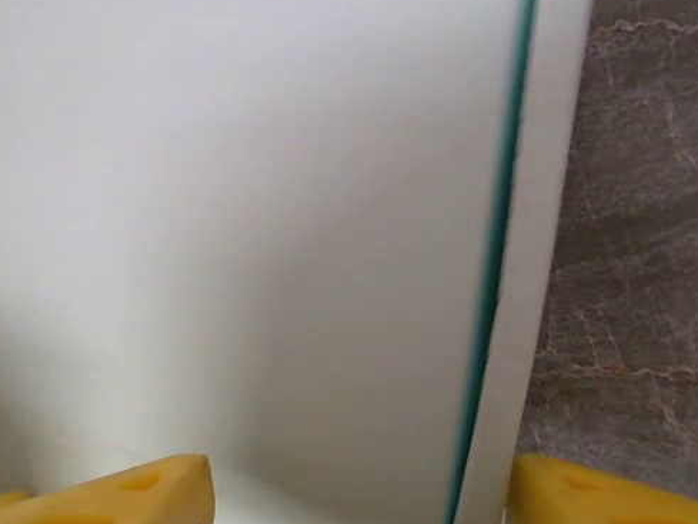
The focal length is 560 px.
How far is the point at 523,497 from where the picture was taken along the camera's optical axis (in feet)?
0.28

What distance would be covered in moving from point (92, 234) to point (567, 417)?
0.11m

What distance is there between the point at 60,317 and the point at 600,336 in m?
0.12

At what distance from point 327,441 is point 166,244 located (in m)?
0.05

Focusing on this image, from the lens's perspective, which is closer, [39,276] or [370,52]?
[370,52]

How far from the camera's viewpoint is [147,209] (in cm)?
11.0

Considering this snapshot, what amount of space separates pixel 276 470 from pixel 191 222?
0.05m

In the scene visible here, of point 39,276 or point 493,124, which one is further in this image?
point 39,276

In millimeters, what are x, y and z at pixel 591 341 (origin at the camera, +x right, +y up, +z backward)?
(51, -17, -116)

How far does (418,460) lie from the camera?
3.62 inches

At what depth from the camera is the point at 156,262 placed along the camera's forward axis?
11.0 centimetres

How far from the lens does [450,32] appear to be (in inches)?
3.35

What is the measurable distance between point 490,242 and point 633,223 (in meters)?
0.05

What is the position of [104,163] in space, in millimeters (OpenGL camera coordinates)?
(-49, 20, -113)

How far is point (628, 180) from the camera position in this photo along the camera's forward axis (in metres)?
0.11

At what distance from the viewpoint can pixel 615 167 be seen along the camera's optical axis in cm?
11.4

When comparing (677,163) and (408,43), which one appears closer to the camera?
(408,43)

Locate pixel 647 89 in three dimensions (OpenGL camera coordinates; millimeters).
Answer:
(60, 35, -111)

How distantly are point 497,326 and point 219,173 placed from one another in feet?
0.18

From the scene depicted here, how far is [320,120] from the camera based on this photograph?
0.308 ft

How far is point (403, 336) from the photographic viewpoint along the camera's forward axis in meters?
0.09
